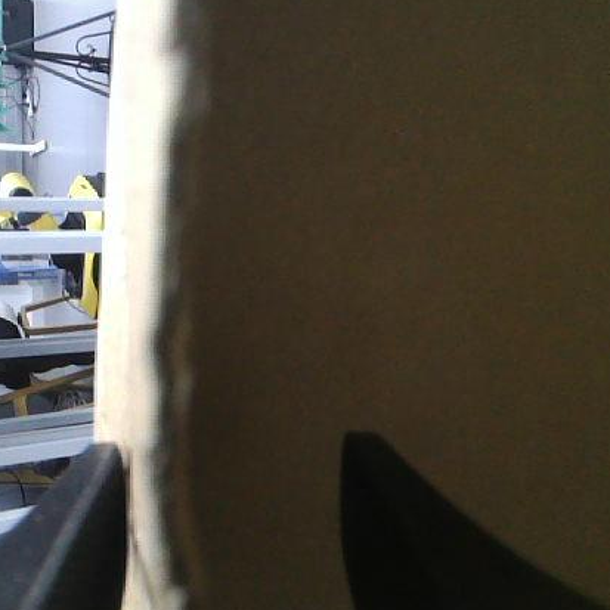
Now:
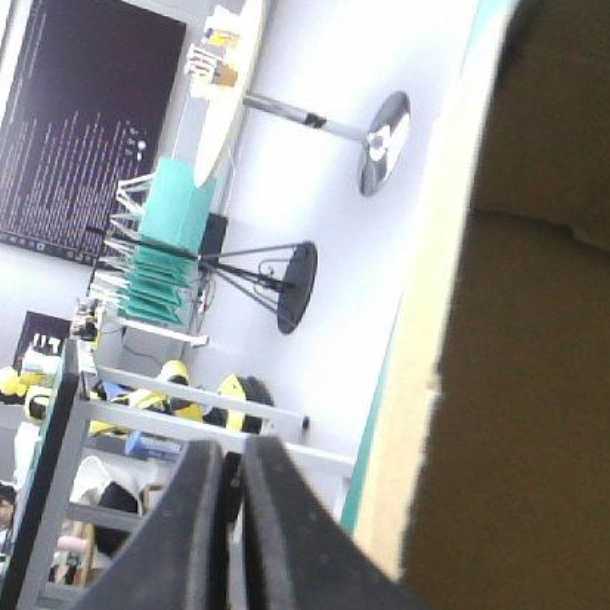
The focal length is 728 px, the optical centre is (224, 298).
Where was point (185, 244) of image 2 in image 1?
out of view
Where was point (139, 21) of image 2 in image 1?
out of view
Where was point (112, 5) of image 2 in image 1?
out of view
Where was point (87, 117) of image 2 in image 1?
out of view
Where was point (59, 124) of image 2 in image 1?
out of view
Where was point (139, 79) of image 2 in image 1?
out of view
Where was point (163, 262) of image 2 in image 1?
out of view
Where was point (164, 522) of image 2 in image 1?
on the gripper
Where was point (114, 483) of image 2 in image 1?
out of view
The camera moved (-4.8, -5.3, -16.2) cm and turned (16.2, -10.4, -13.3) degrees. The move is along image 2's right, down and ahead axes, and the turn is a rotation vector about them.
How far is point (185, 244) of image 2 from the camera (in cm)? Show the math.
Match in image 1: out of view, so can't triangulate
Depth by eye ≈ 343.4 cm
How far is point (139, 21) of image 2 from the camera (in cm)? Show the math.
Match in image 1: out of view, so can't triangulate
Depth by eye ≈ 476.5 cm
